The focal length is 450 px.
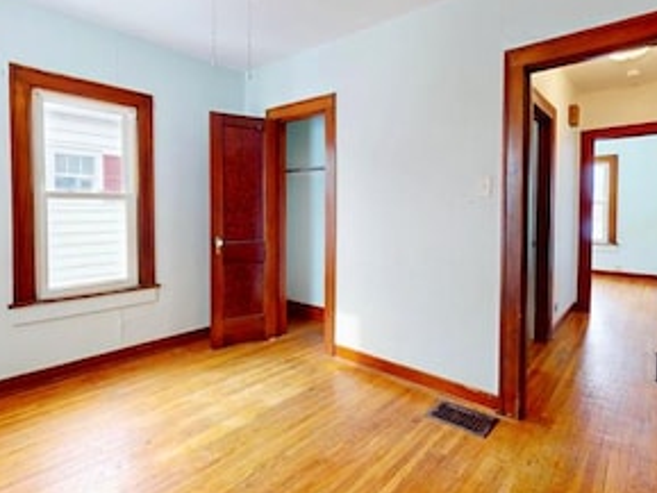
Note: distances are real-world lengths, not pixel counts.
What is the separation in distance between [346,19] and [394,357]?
94.1 inches

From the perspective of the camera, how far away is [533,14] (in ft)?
7.91

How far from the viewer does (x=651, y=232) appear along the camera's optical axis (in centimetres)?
693

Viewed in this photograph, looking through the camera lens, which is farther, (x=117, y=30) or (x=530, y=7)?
(x=117, y=30)

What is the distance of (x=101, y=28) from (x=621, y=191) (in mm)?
7492

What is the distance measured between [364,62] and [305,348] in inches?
92.0

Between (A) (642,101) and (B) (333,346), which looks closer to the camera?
(B) (333,346)

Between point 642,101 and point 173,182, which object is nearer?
point 173,182

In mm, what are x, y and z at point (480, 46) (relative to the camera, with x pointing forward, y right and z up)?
(2626, 898, 1202)

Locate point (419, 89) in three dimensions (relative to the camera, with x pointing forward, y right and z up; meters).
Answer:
(2.95, 0.60, 1.06)

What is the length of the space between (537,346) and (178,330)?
3.05 m

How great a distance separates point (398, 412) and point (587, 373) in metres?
1.55

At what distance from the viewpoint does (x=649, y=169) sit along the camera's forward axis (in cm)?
693

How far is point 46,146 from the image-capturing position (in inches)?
118

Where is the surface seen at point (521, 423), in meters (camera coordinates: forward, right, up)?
(2.59, 1.06, -0.97)

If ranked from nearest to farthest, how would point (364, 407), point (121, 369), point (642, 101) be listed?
point (364, 407) → point (121, 369) → point (642, 101)

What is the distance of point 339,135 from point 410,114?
0.65 meters

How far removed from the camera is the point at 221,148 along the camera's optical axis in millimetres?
3690

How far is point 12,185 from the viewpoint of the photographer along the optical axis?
282 cm

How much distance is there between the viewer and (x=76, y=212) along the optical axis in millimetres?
3212

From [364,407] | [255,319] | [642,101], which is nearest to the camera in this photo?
[364,407]

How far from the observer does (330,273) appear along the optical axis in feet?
11.9

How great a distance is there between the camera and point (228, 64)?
3.95 meters
